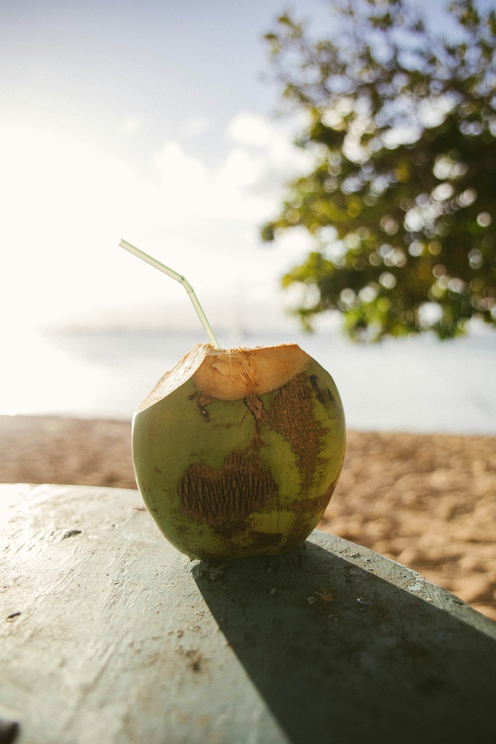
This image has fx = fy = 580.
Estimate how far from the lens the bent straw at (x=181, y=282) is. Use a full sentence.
Relative to the camera, the bent straw at (x=181, y=282) sits at a depth of 43.6 cm.
